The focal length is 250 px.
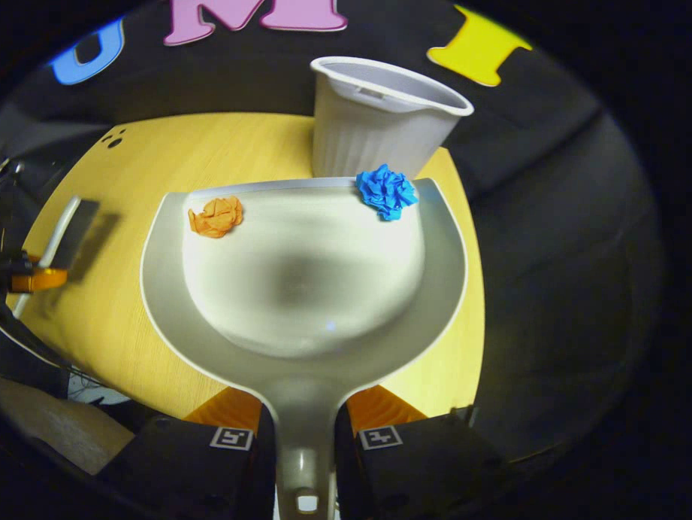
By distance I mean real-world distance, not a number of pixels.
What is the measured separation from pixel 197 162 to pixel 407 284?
33.1 cm

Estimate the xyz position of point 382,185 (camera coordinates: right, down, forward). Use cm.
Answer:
(2.9, -6.3, 17.2)

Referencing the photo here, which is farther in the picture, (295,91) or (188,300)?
(295,91)

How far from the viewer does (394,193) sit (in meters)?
0.173

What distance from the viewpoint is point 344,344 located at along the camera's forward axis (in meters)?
0.146

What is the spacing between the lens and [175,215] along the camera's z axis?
0.154m

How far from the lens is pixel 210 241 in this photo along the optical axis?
0.533 feet

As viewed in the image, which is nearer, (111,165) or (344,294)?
(344,294)

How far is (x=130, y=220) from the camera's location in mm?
217

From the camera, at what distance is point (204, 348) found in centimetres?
11.3

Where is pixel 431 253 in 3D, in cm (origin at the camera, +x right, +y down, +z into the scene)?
(6.2, -0.6, 16.6)

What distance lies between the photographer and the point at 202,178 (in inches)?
10.43

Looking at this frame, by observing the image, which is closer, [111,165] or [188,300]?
[188,300]

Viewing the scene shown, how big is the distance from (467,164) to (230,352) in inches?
17.79

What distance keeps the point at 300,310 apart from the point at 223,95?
0.438 m

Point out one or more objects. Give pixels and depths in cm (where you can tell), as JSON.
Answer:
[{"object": "white ribbed garbage bin", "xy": [380, 115]}, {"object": "grey dustpan", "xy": [301, 288], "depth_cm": 15.9}, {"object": "broom", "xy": [68, 232]}, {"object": "round yellow table", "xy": [173, 160], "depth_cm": 26.9}, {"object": "orange paper ball", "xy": [216, 215], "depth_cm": 16.1}, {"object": "blue paper ball", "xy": [387, 190], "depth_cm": 17.1}]

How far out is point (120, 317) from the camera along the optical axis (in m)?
0.171

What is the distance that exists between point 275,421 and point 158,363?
0.612ft
